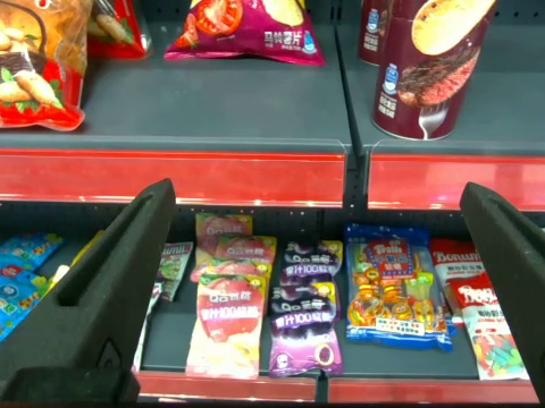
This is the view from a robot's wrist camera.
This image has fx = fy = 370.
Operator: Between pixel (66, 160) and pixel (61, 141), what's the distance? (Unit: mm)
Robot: about 15 mm
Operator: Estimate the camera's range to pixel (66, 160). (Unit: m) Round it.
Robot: about 0.29 m
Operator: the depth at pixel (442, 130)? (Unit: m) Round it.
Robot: about 0.27 m
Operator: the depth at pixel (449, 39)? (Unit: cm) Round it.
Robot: about 23 cm
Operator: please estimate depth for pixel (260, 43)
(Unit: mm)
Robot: about 381 mm
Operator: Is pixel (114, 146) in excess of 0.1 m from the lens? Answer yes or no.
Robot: yes
